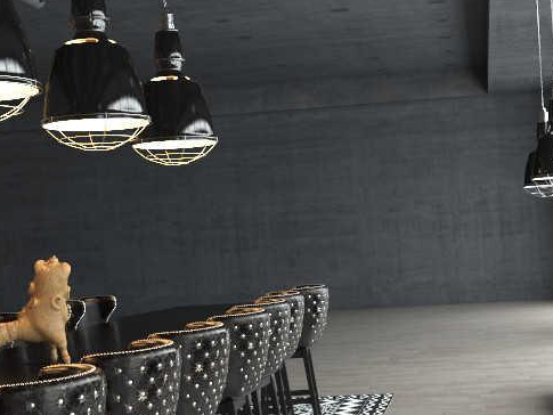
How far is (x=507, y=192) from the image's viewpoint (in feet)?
60.4

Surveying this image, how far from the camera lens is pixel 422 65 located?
708 inches

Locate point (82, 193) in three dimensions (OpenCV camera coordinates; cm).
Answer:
(-375, -26, 2009)

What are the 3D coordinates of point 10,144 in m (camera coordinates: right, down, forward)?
(-5.17, -1.22, 20.40)

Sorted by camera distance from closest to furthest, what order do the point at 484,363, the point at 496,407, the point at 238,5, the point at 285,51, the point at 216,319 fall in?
the point at 216,319, the point at 496,407, the point at 484,363, the point at 238,5, the point at 285,51

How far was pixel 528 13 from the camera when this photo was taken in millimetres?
11389

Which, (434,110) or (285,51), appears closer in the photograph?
(285,51)

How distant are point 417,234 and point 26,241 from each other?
7.68m

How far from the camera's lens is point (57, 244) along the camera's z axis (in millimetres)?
20183

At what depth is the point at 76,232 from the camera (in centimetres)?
2009

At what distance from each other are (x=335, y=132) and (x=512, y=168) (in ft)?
11.0

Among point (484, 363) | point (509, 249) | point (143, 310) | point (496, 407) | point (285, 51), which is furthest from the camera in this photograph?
point (143, 310)

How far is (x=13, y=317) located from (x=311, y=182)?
1294cm

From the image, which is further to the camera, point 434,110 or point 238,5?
point 434,110

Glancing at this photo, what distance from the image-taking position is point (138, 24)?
44.4ft

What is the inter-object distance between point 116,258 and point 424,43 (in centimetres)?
763

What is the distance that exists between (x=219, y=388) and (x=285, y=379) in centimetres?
238

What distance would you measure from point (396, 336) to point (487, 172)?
5.88 m

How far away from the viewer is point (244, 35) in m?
14.6

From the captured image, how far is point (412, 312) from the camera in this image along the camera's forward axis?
1728cm

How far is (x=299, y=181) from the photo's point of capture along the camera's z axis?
1921 centimetres

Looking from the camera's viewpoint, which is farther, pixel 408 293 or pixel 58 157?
pixel 58 157

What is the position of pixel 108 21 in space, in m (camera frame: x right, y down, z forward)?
(-0.94, -1.05, 5.91)
